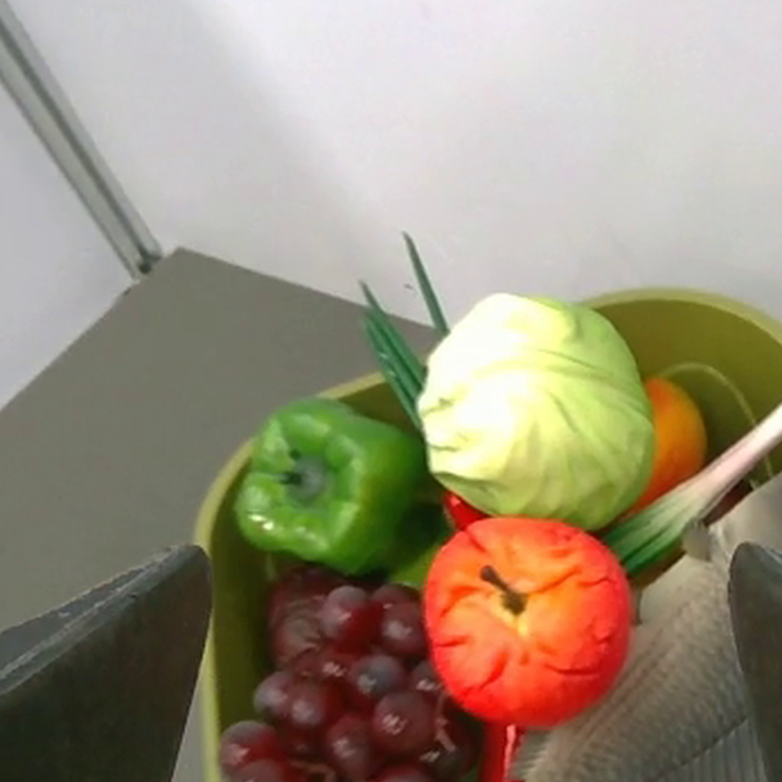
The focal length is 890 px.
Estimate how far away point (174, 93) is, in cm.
64.7
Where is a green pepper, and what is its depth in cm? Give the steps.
Pixel: (330, 483)
Edge pixels: (252, 459), (412, 512)
Size in pixels = sqrt((412 - 252)^2 + (512 - 459)^2) = 169 px
True size ≈ 7.3 cm
Distance from the camera = focal length * true size / size in pixels = 890 * 7.3 / 169 = 38.4 cm
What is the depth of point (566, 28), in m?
0.423
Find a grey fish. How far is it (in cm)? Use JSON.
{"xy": [672, 742], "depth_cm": 27.6}
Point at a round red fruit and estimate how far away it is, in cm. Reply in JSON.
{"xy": [526, 618], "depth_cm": 25.6}
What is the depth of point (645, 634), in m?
0.299
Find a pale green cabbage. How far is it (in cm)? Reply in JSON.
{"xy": [535, 404], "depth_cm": 31.8}
